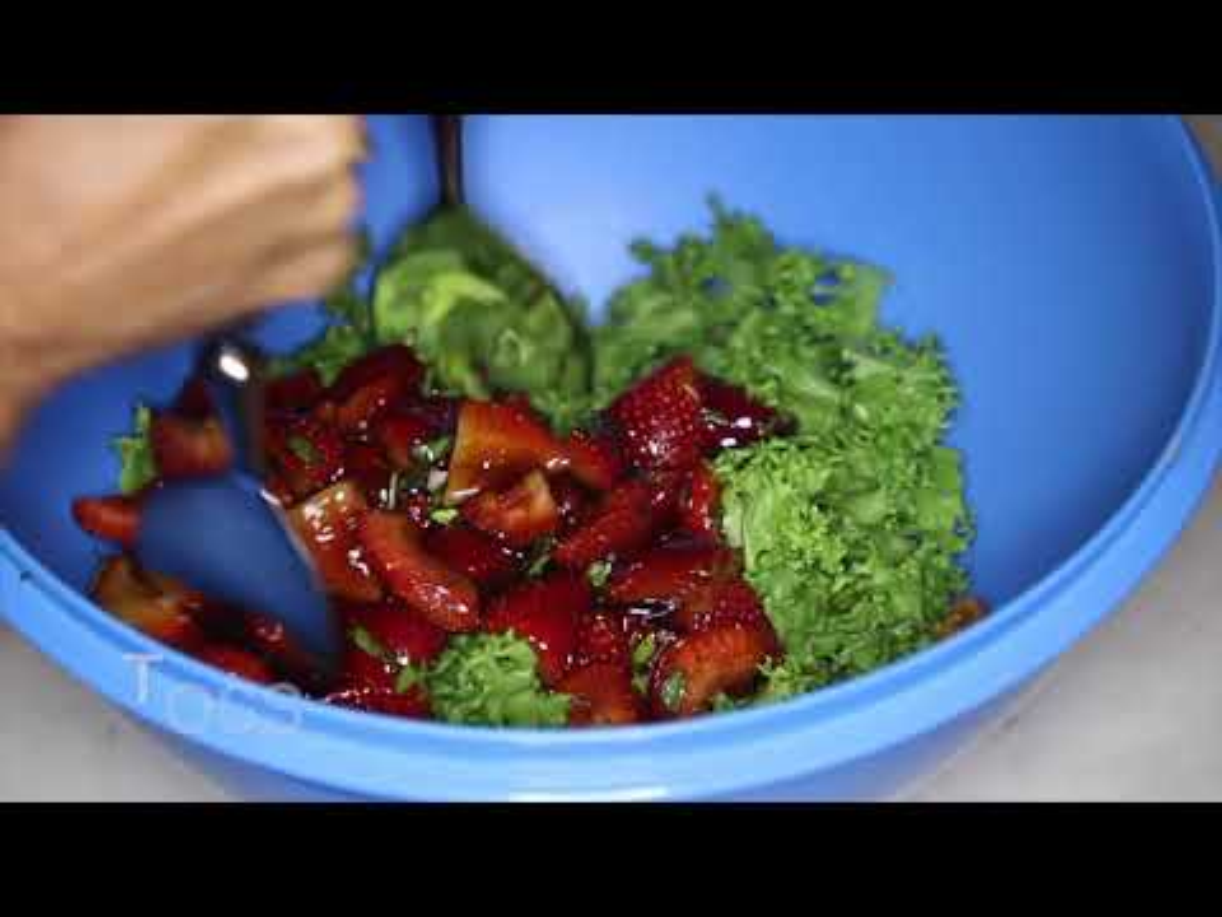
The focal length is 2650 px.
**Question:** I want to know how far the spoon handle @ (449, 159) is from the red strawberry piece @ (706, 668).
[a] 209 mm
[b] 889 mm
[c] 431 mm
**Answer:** [a]

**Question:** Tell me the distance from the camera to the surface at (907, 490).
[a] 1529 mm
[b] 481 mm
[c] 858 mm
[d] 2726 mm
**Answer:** [c]

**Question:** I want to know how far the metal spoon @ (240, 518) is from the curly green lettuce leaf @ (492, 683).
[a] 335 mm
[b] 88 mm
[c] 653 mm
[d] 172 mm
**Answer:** [b]

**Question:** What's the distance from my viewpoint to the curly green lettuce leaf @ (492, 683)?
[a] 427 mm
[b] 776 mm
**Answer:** [b]

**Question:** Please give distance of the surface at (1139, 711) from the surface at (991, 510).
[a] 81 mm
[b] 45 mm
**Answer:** [a]

